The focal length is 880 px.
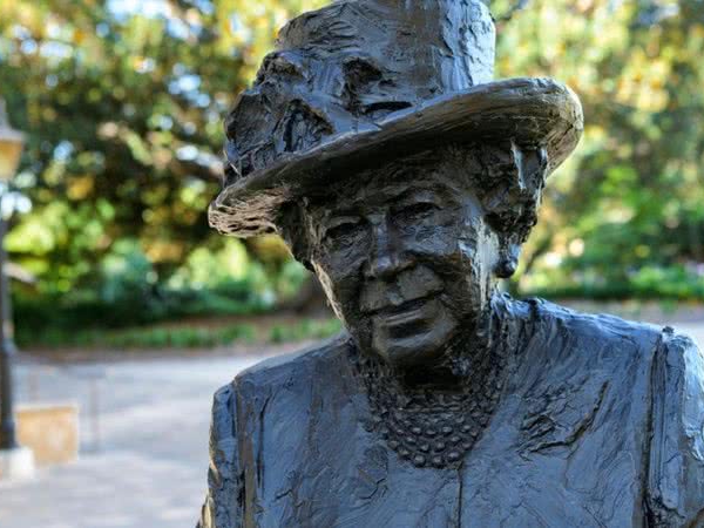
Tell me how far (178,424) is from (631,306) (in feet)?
60.9

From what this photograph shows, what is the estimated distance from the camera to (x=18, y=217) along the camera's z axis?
21851 mm

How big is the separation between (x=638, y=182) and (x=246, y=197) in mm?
21607

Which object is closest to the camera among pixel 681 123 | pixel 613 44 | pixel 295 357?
pixel 295 357

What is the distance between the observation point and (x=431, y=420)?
4.98 feet

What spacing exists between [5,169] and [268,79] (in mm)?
7653

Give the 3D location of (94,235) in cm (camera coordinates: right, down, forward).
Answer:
(-719, -80, 2488)

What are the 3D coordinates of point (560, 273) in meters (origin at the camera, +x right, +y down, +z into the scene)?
(8.18, 0.39, 34.03)

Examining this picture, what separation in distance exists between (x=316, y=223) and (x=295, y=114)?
0.19m

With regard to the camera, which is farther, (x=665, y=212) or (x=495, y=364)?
(x=665, y=212)

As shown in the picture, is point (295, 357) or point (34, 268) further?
point (34, 268)

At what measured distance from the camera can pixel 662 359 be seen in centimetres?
147

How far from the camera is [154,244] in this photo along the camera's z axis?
22.2m

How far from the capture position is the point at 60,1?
14.6 m

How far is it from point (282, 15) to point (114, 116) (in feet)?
27.5

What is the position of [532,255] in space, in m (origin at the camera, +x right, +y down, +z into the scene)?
(5.46, -0.27, 26.29)

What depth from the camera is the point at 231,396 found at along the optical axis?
171 centimetres

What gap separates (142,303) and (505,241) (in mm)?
24912

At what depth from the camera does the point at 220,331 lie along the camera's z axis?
814 inches

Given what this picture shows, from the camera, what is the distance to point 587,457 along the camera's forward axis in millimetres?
1421

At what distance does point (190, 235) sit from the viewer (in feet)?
71.1

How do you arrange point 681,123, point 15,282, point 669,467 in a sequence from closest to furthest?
1. point 669,467
2. point 681,123
3. point 15,282

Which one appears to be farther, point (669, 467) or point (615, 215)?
point (615, 215)
